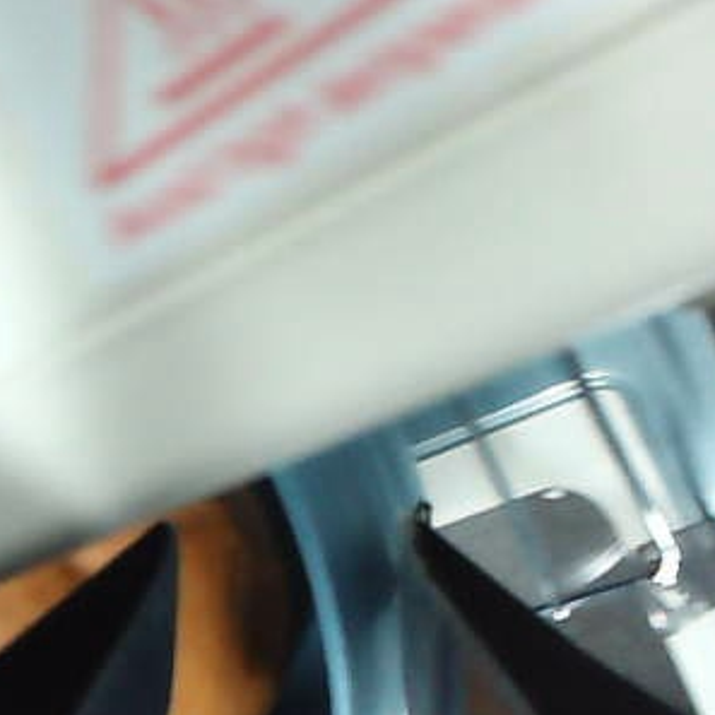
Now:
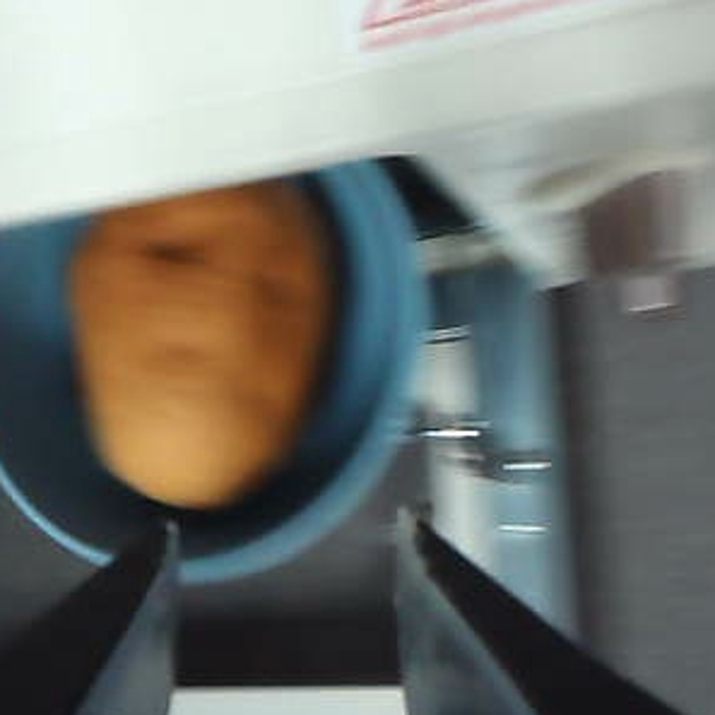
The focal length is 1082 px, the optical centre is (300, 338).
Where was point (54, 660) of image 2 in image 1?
on the gripper
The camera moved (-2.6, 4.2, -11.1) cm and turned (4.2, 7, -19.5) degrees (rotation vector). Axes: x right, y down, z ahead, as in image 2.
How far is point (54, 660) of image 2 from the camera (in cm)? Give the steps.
Match in image 1: it moves with the camera, so can't triangulate
Estimated depth ≈ 9.4 cm
